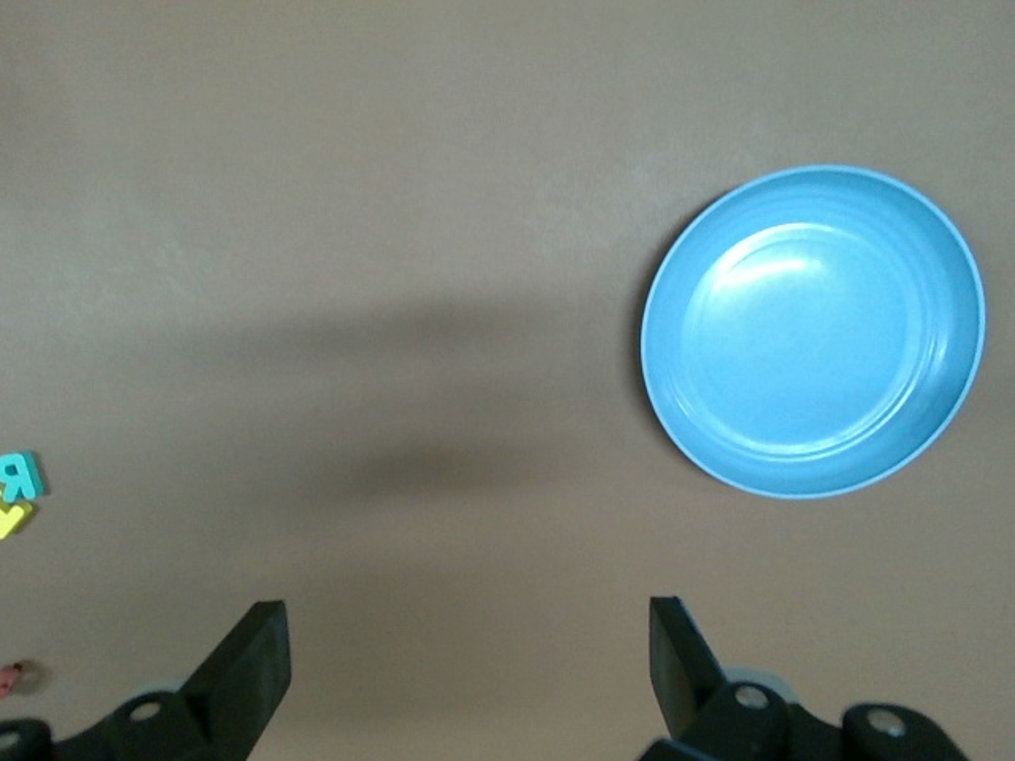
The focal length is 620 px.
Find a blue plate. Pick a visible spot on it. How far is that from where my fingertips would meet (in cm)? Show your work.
Where the fingertips would meet: pixel (470, 606), depth: about 16.4 cm
Blue plate: pixel (815, 324), depth: about 37.5 cm
Forward = object depth - fingertip depth = 37.5 - 16.4 = 21.1 cm
Right of the fingertips: about 19.8 cm
Down from the fingertips: about -9.6 cm
Straight-line distance = sqrt(forward^2 + right^2 + down^2) = sqrt(21.1^2 + 19.8^2 + (-9.6)^2) = 30.5 cm
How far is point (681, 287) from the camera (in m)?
0.369
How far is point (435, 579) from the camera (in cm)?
42.9
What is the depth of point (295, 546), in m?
0.431
